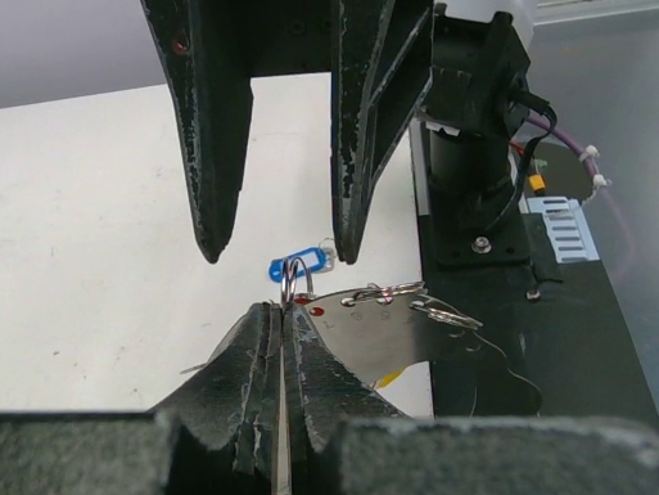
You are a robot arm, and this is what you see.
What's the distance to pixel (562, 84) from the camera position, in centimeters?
Roughly 57.1 centimeters from the viewpoint.
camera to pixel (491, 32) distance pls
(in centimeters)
37.2 centimeters from the camera.
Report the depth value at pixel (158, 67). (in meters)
Roughly 0.758 meters.
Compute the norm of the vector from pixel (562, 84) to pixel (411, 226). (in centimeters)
About 24.0 centimeters apart.
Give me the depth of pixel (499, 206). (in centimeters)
Its depth is about 45.8 centimeters.
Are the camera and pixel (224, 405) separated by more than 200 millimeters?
no
